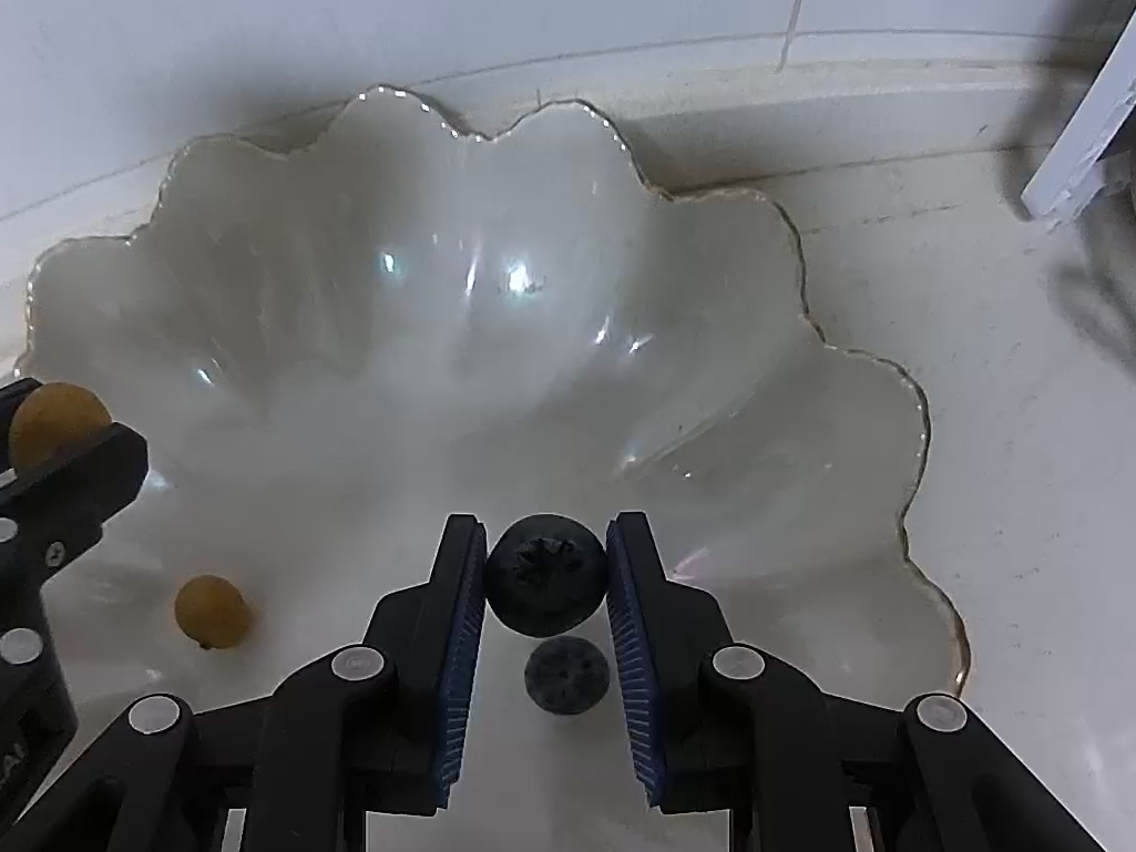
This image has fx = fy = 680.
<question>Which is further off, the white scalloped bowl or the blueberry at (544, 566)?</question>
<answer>The white scalloped bowl</answer>
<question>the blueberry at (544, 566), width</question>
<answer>About 0.022 m</answer>
